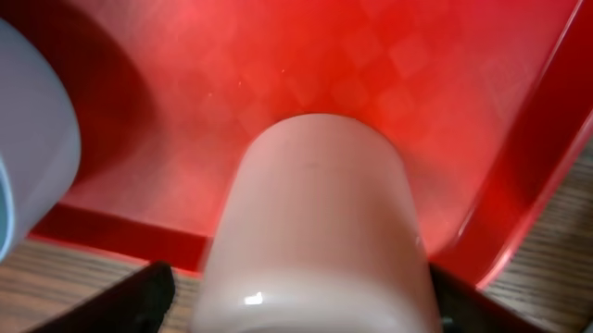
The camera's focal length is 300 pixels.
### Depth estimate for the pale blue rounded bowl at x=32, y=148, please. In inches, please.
Depth: 4.3 inches.

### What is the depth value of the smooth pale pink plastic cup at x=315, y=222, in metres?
Approximately 0.074 metres.

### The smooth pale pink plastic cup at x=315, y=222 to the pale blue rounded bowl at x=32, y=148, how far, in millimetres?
I get 110 millimetres.

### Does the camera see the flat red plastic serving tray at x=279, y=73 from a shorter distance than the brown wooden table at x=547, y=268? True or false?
true

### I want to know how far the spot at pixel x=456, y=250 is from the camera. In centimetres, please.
It's about 14.0 centimetres away.

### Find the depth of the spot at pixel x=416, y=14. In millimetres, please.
It's roughly 105 millimetres from the lens.

